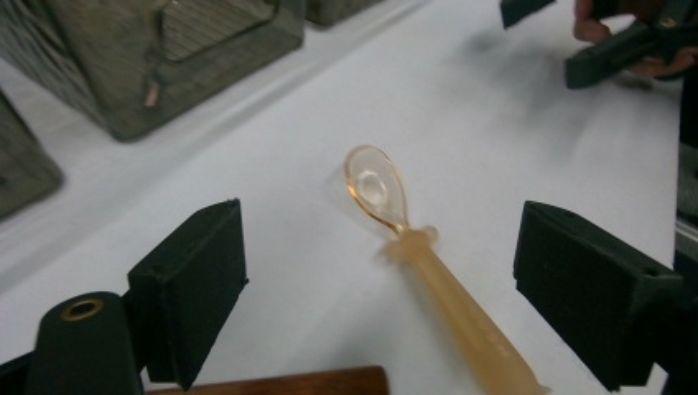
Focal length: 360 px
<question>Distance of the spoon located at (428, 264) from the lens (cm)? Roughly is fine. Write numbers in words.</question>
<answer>sixteen centimetres</answer>
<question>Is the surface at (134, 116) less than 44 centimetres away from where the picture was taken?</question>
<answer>yep</answer>
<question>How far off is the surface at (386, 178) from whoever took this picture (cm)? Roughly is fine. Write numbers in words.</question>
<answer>twenty centimetres</answer>
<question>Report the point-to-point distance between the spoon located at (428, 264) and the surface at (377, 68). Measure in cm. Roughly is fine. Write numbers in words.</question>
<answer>sixteen centimetres</answer>
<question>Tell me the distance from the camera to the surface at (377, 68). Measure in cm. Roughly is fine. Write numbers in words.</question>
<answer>twenty-six centimetres</answer>
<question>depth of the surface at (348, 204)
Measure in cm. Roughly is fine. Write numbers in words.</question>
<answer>eighteen centimetres</answer>
